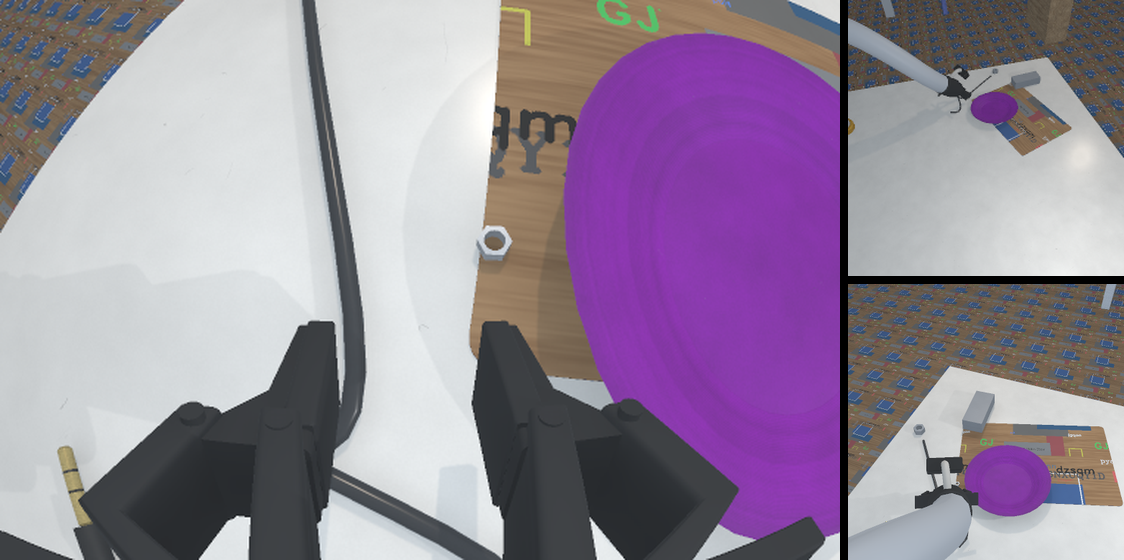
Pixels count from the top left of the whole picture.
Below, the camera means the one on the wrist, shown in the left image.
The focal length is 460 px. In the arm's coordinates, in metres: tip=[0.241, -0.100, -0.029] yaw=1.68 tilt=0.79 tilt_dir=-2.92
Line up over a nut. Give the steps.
Nut: pixel (500, 236)
Going straight down, the gripper lands at: (415, 379)
Error right in the image ≈ 0.028 m
Error up in the image ≈ 0.044 m
Image right, in the arm's axes = (cos(yaw), sin(yaw)) = (cos(1.68), sin(1.68)) = (-0.109, 0.994)
Image up, in the arm's axes = (-sin(yaw), cos(yaw)) = (-0.994, -0.109)
Move = error right * image right + error up * image up = 0.028 * (-0.109, 0.994) + 0.044 * (-0.994, -0.109) = (-0.047, 0.023) m
New position = tip + move = (0.241, -0.100) + (-0.047, 0.023) = (0.194, -0.077) m
Distance to move = sqrt((-0.047)^2 + 0.023^2) = 0.052 m
Lined up already (within 0.02 m)? 0.052 >= 0.02, so no
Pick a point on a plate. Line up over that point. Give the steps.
Plate: pixel (726, 266)
Going straight down, the gripper lands at: (415, 379)
Error right in the image ≈ 0.109 m
Error up in the image ≈ 0.030 m
Image right, in the arm's axes = (cos(yaw), sin(yaw)) = (cos(1.68), sin(1.68)) = (-0.109, 0.994)
Image up, in the arm's axes = (-sin(yaw), cos(yaw)) = (-0.994, -0.109)
Move = error right * image right + error up * image up = 0.109 * (-0.109, 0.994) + 0.030 * (-0.994, -0.109) = (-0.042, 0.105) m
New position = tip + move = (0.241, -0.100) + (-0.042, 0.105) = (0.199, 0.005) m
Distance to move = sqrt((-0.042)^2 + 0.105^2) = 0.113 m
Lined up already (within 0.02 m)? 0.113 >= 0.02, so no
